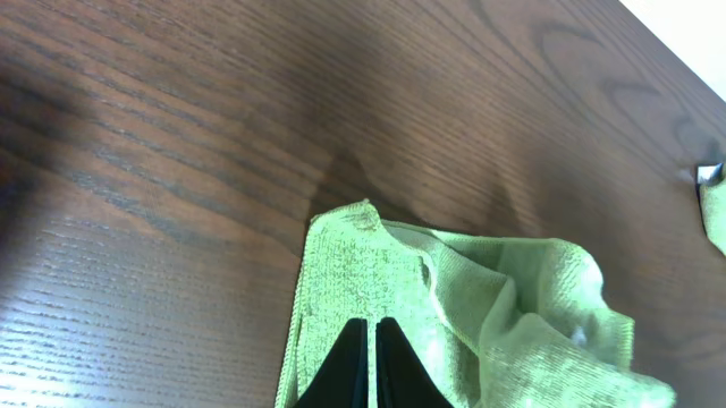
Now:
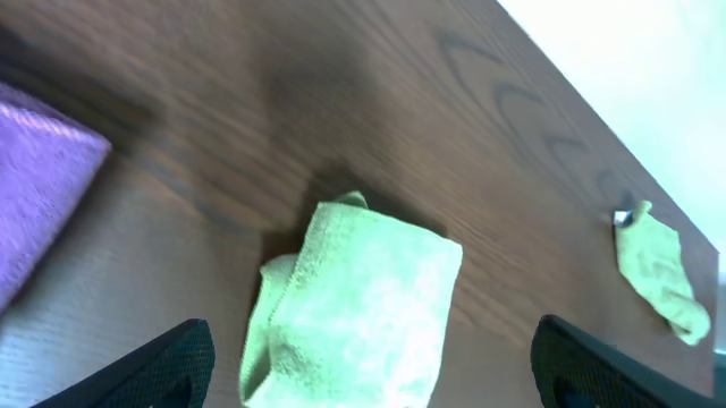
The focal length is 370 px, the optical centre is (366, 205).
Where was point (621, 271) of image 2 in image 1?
[710, 238]
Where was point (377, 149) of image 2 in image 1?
[387, 122]
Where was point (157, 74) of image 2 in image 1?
[76, 55]
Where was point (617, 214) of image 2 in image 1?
[701, 170]
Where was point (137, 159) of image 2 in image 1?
[64, 170]
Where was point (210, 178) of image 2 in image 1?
[167, 184]
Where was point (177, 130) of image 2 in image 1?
[114, 127]
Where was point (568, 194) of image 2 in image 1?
[637, 152]
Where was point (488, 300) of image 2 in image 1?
hidden
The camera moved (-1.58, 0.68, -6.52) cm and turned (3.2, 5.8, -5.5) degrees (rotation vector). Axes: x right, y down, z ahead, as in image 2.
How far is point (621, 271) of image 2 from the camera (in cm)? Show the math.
In image 1: (710, 238)
Lens distortion: small
With the camera's turn undone = (710, 238) rotated by (-3.2, -5.8, 5.5) degrees = (643, 284)
Shift in x = 643 − 621 = 22 px
Pixels from centre = 643 − 366 = 277 px
Depth = (focal length × move right − pixels from centre × move ahead) / shift = (370 × (-1.58) − 277 × (-6.52)) / 22 = (-584.6 − (-1806.04)) / 22 = 1221.44 / 22 = 55.5 cm
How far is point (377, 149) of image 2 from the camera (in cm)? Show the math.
In image 1: (387, 122)
Lens distortion: small
With the camera's turn undone = (387, 122) rotated by (-3.2, -5.8, 5.5) degrees = (356, 144)
Shift in x = 356 − 377 = -21 px
Pixels from centre = 356 − 366 = -10 px
Depth = (focal length × move right − pixels from centre × move ahead) / shift = (370 × (-1.58) − (-10) × (-6.52)) / (-21) = (-584.6 − 65.2) / (-21) = -649.8 / (-21) = 30.9 cm
